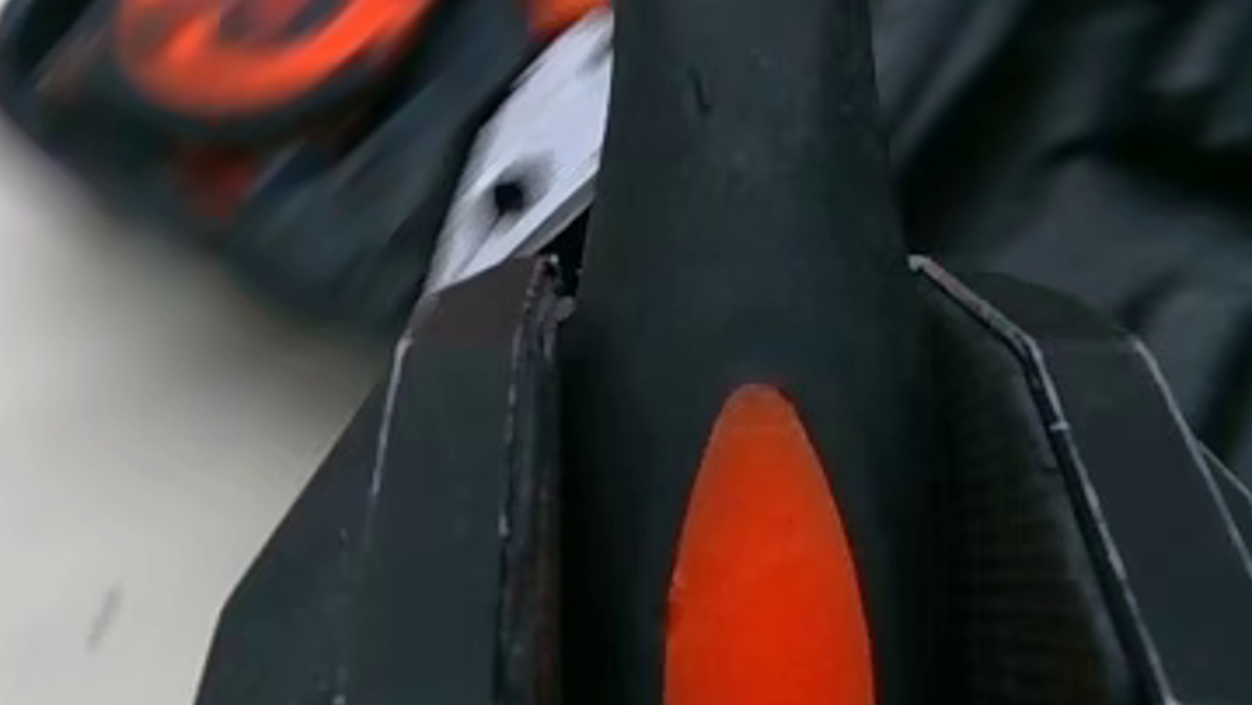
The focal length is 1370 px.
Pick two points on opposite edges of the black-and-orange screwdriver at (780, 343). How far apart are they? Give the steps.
True size ≈ 2.1 cm
Opposite edges: (566, 343), (925, 343)
Apparent size = 925 − 566 = 359 px
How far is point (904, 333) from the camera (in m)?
0.08
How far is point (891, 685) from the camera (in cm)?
6.9
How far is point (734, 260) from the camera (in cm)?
7.7
